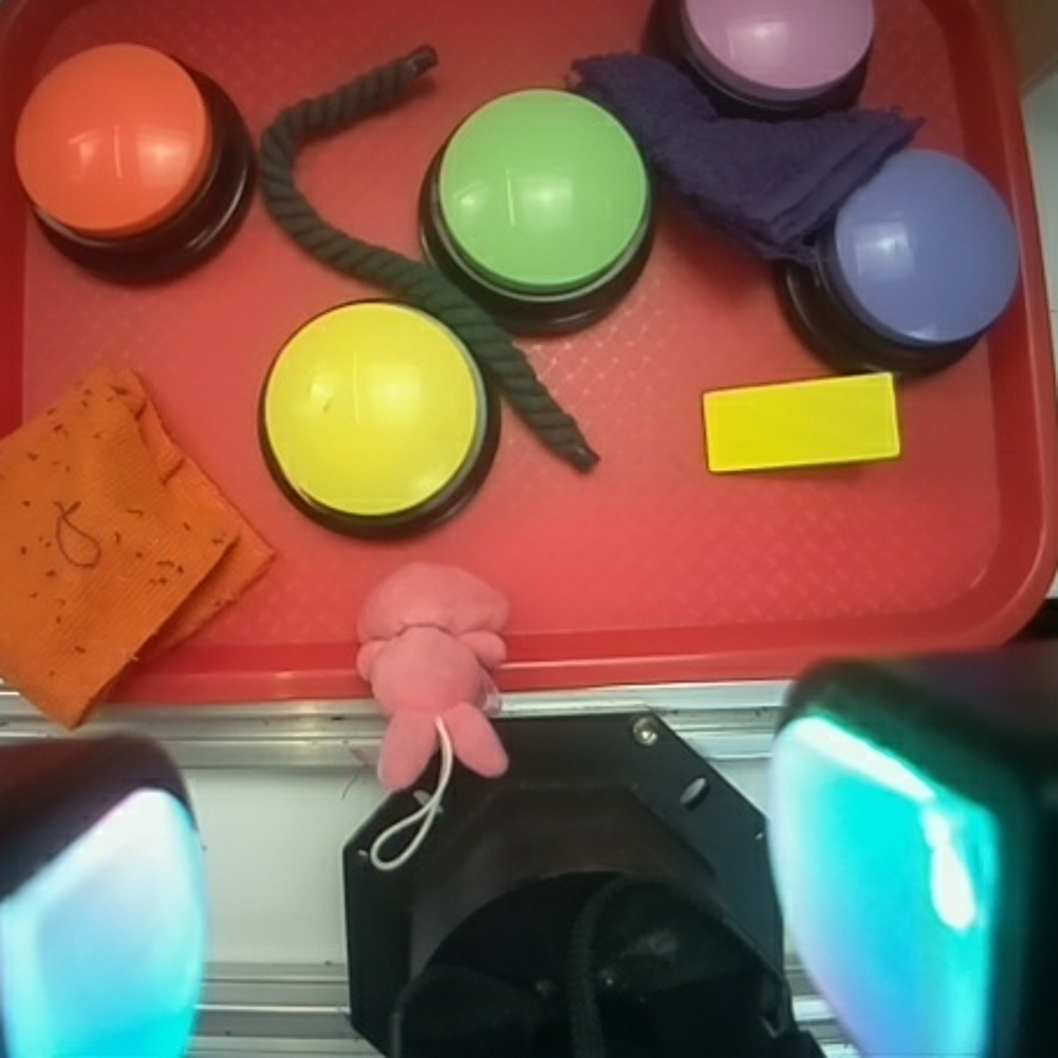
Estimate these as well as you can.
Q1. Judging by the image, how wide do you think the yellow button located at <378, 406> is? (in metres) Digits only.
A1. 0.080

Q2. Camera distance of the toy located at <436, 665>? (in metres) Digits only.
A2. 0.241

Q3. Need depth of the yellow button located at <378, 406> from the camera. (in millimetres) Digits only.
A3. 257

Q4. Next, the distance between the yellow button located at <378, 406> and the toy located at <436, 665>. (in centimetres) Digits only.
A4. 8.7

